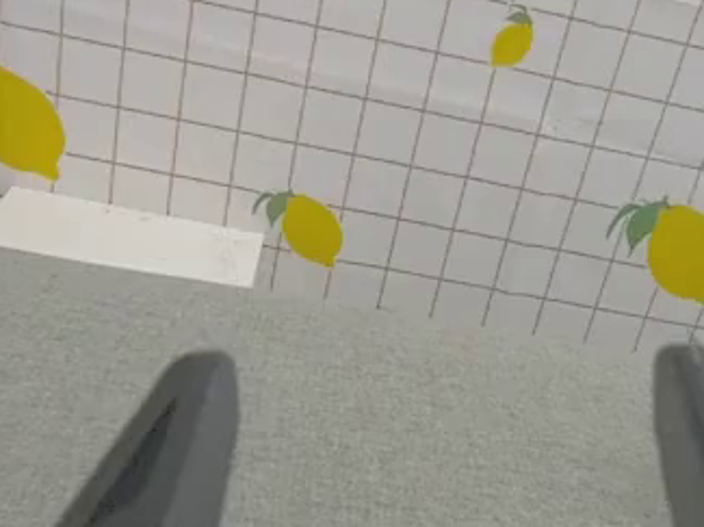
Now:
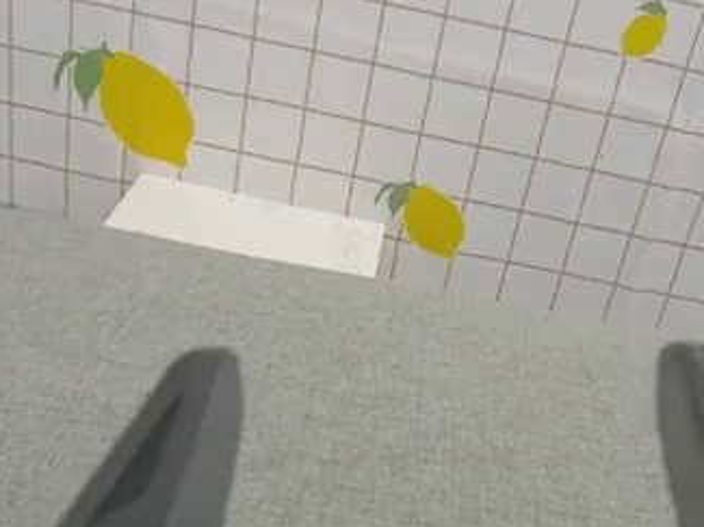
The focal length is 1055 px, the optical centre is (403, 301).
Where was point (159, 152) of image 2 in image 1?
[29, 165]
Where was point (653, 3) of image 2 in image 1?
[519, 13]
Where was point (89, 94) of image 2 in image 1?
out of view
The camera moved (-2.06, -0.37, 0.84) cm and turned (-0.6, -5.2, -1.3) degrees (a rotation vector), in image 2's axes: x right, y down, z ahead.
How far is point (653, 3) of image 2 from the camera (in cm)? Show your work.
Same point in image 1: (519, 13)
Lens distortion: small
Corrected for the turn = (519, 13) rotated by (0.6, 5.2, 1.3) degrees = (624, 1)
Disparity in x = 624 - 653 = -29 px
Pixels from centre = 624 - 403 = 221 px
Depth = (focal length * move right - pixels from centre * move ahead) / disparity = (1055 * (-2.06) - 221 * 0.84) / (-29) = (-2173.3 - 185.64) / (-29) = -2358.94 / (-29) = 81.3 cm
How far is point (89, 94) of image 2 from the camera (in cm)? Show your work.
Same point in image 1: out of view, so can't triangulate
Estimated depth ~ 88.7 cm
